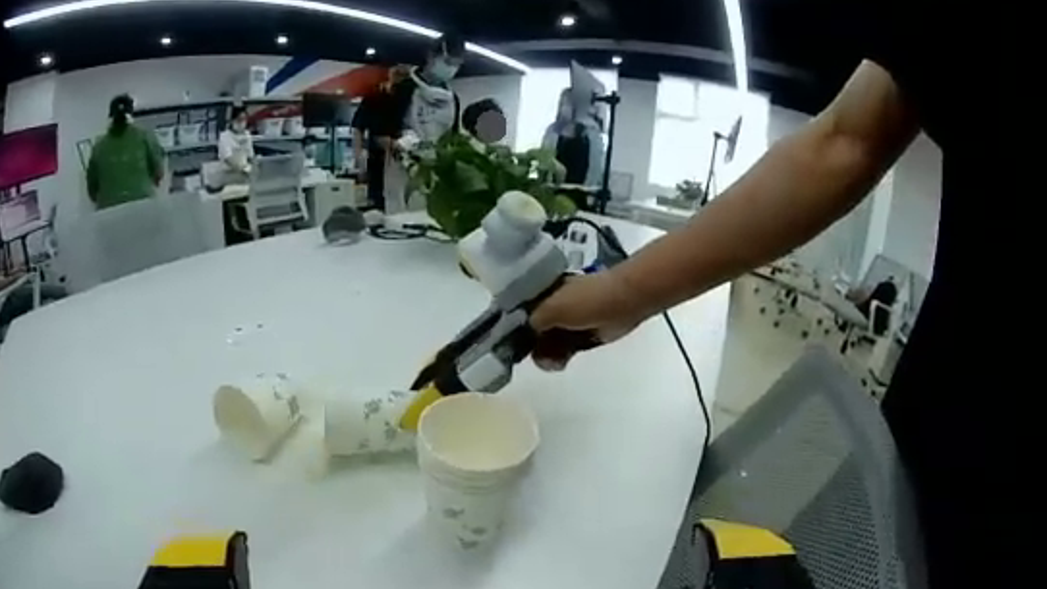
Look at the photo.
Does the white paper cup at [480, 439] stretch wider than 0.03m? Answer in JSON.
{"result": true}
